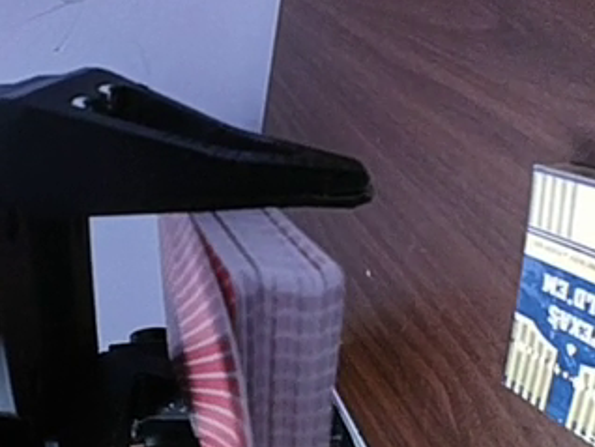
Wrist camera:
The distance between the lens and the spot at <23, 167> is 109 mm.
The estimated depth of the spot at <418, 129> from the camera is 330 mm.
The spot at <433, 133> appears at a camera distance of 318 mm.
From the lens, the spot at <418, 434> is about 344 mm away.
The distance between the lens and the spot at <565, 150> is 235 mm.
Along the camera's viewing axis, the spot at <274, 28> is 544 mm out.
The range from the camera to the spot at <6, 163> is 108 mm.
